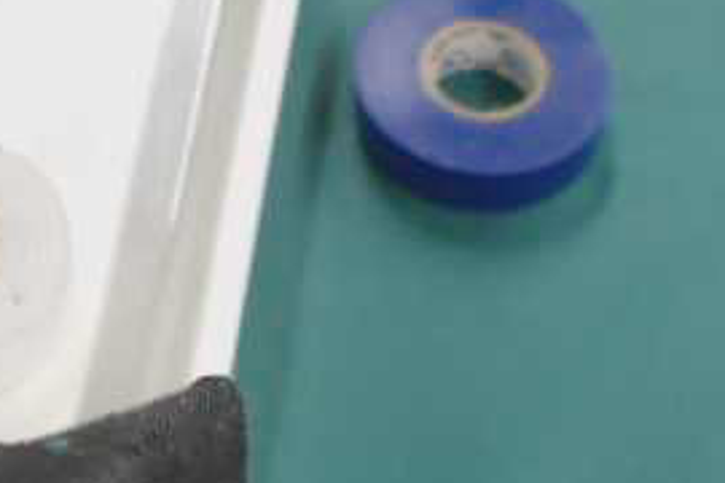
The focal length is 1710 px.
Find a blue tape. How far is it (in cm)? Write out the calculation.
Location: (500, 156)
Edges: (355, 91), (608, 91)
Size in pixels = 608 - 355 = 253 px
Actual size ≈ 7.2 cm
Depth = focal length × actual size / size in pixels = 1710 × 7.2 / 253 = 48.7 cm
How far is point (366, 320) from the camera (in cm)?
46.6
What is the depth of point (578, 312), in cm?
47.4
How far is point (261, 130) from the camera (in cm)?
44.6
